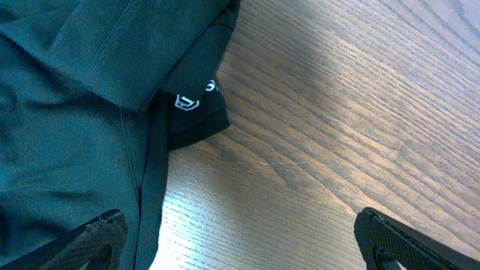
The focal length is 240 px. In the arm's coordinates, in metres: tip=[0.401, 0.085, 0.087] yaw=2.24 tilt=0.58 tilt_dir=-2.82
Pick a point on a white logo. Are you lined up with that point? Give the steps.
White logo: at (185, 104)
Spot straight below the gripper: (213, 188)
Offset right in the image ≈ -0.023 m
Offset up in the image ≈ 0.063 m
Image right, in the arm's axes = (cos(yaw), sin(yaw)) = (cos(2.24), sin(2.24)) = (-0.620, 0.784)
Image up, in the arm's axes = (-sin(yaw), cos(yaw)) = (-0.784, -0.620)
Move = offset right * image right + offset up * image up = -0.023 * (-0.620, 0.784) + 0.063 * (-0.784, -0.620) = (-0.035, -0.057) m
Target = tip + move = (0.401, 0.085) + (-0.035, -0.057) = (0.366, 0.028) m
Distance to move = sqrt((-0.035)^2 + (-0.057)^2) = 0.067 m
Lined up (within 0.02 m)? 0.067 >= 0.02, so no
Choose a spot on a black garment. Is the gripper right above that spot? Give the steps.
Black garment: at (112, 98)
Spot straight below the gripper: (213, 188)
Offset right in the image ≈ -0.067 m
Offset up in the image ≈ 0.061 m
Image right, in the arm's axes = (cos(yaw), sin(yaw)) = (cos(2.24), sin(2.24)) = (-0.620, 0.784)
Image up, in the arm's axes = (-sin(yaw), cos(yaw)) = (-0.784, -0.620)
Move = offset right * image right + offset up * image up = -0.067 * (-0.620, 0.784) + 0.061 * (-0.784, -0.620) = (-0.006, -0.090) m
Target = tip + move = (0.401, 0.085) + (-0.006, -0.090) = (0.395, -0.005) m
Distance to move = sqrt((-0.006)^2 + (-0.090)^2) = 0.090 m
Lined up (within 0.02 m)? 0.090 >= 0.02, so no
